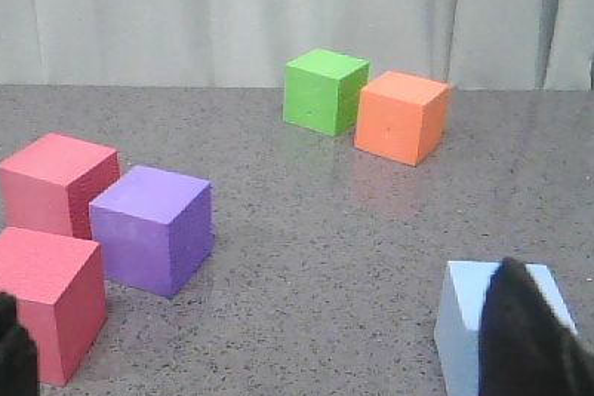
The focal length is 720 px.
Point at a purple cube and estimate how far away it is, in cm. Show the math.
Position in the image: (153, 227)
Opposite edges: (137, 286), (163, 170)
Size in the image = sqrt((163 - 137)**2 + (286 - 170)**2) = 119 px
Actual size ~ 8.1 cm
Distance from the camera = focal length * actual size / size in the image = 720 * 8.1 / 119 = 49.0 cm
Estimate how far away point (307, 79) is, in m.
0.688
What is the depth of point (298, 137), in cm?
69.7
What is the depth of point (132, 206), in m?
0.469
